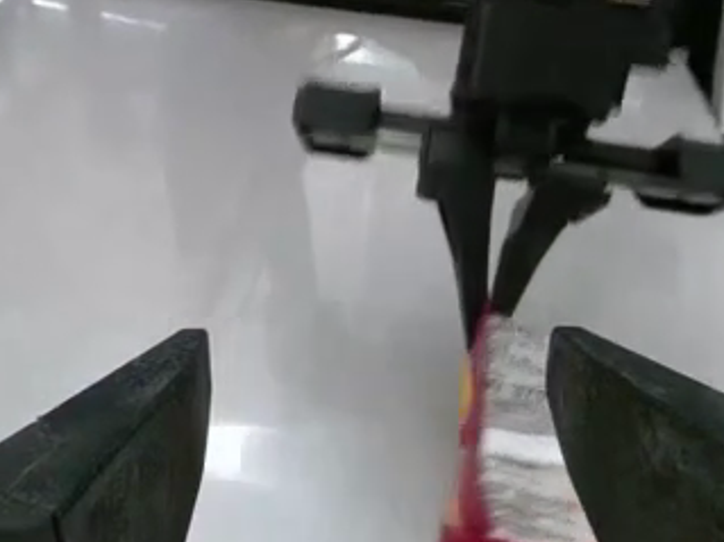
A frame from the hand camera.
Input: the spot at column 280, row 490 further than 12 cm from cam
Output: yep
Input: what is distance of the packet @ column 529, row 495 to the camera
Output: 23.9 cm
Input: How far into the scene is the spot at column 103, row 168, counting from the camera?
Output: 41.4 cm
Input: From the camera, how far is the spot at column 684, row 450?
Output: 7.6 cm
Input: Camera-to-spot at column 316, row 191 range?
Output: 41.9 cm
Input: If I'm looking through this camera, how far away is the spot at column 364, row 531?
Output: 27.3 cm
Input: The spot at column 414, row 468 closer than 20 cm to the lens?
Output: nope
